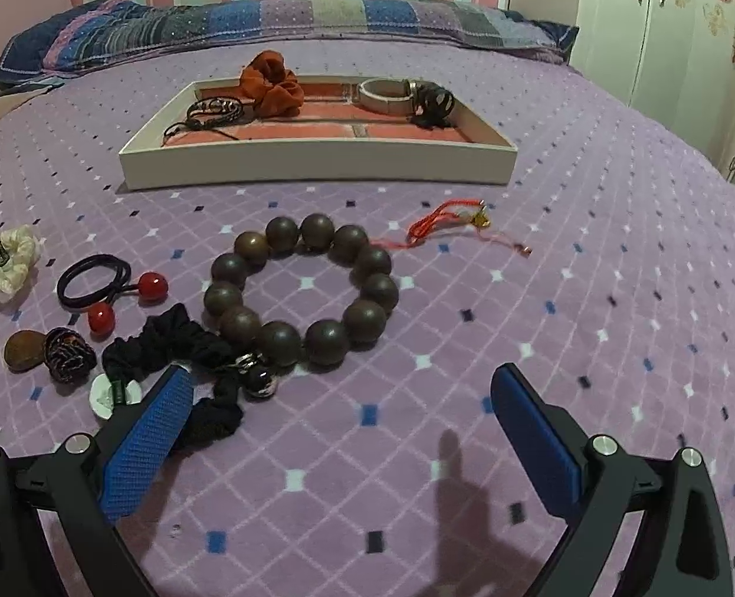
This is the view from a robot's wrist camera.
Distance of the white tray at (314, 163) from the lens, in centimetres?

Estimated at 25.3 cm.

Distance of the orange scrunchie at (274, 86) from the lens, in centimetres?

Estimated at 33.9 cm.

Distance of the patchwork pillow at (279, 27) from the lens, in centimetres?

Estimated at 83.0 cm.

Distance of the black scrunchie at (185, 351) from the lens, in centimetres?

Estimated at 13.9 cm.

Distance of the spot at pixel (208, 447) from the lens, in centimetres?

Estimated at 11.9 cm.

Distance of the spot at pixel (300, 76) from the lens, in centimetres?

Estimated at 39.9 cm.

